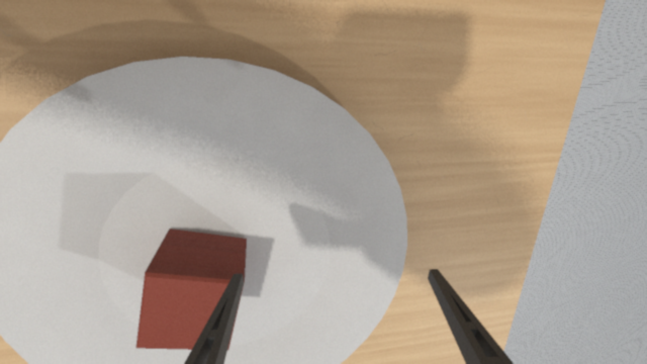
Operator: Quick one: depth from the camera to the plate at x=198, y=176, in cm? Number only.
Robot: 17.2
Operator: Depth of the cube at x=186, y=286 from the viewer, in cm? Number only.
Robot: 14.3
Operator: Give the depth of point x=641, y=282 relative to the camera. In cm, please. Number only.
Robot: 185.8
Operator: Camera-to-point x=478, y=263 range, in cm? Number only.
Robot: 24.9
